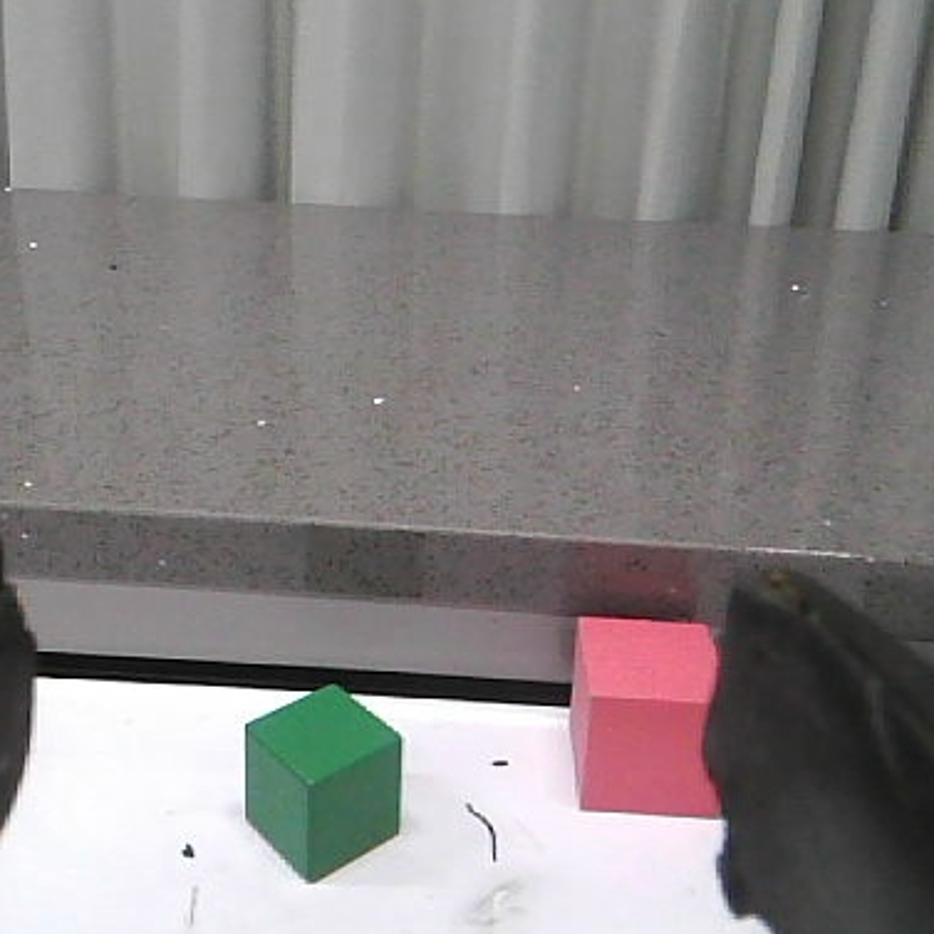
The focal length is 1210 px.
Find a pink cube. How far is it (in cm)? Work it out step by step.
Location: (645, 672)
Endpoints: (644, 620), (644, 811)
Span in the image = 811 - 620 = 191 px
True span ~ 8.2 cm
Depth = focal length * true span / span in the image = 1210 * 8.2 / 191 = 51.9 cm
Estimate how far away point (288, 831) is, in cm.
49.4
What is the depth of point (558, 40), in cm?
112.0
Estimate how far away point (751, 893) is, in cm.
9.8
